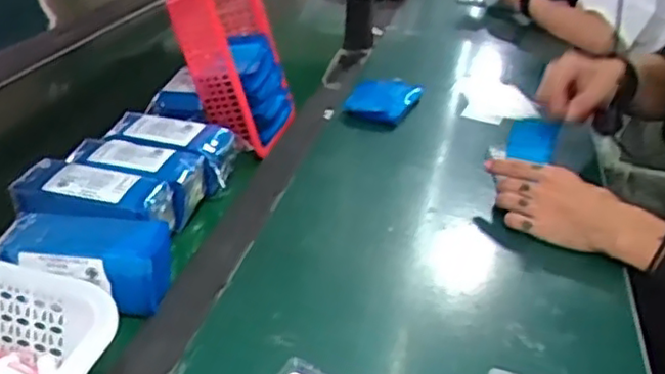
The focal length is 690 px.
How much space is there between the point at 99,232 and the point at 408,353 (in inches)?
10.50

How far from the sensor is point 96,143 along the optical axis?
2.266 feet

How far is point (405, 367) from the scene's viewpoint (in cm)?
52.2

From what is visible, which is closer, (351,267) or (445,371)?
(445,371)

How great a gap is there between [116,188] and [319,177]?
26.2cm

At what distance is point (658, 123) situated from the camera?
100.4 centimetres

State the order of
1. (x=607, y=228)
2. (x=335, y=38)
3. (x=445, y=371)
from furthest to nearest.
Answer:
(x=335, y=38)
(x=607, y=228)
(x=445, y=371)

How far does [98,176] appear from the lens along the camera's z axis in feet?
2.043

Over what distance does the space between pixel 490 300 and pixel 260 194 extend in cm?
27.9

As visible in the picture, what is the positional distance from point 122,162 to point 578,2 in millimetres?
1097

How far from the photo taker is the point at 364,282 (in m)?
0.618

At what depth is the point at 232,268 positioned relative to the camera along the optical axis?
24.57 inches

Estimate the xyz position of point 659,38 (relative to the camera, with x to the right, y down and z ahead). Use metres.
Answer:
(0.704, -0.321, 1.481)

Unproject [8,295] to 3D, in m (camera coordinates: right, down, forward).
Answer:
(-0.220, 0.074, 0.467)

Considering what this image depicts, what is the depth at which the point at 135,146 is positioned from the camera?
27.16 inches

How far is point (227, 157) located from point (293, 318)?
244 millimetres

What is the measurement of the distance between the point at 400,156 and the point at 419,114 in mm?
142

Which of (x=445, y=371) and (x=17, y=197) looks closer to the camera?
(x=445, y=371)

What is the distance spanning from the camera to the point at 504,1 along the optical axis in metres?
1.654

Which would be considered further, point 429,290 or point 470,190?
point 470,190

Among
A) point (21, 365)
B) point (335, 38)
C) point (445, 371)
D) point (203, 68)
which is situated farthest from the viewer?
point (335, 38)

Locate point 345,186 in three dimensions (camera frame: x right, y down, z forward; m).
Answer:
(0.015, -0.001, 0.786)

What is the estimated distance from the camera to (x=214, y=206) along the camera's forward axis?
71.9 centimetres
